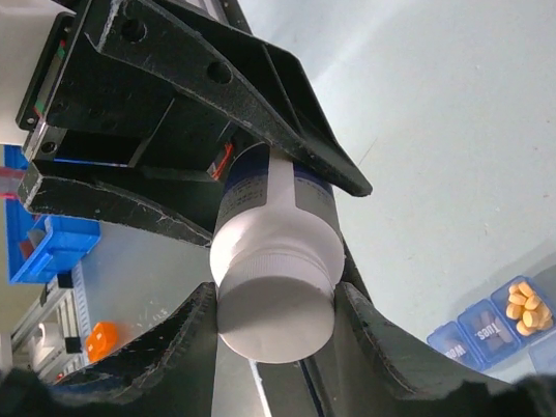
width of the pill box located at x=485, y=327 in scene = 1.1 inches
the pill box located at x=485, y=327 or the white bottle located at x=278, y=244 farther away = the pill box
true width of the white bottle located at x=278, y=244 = 1.8 inches
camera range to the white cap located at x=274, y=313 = 5.4 inches
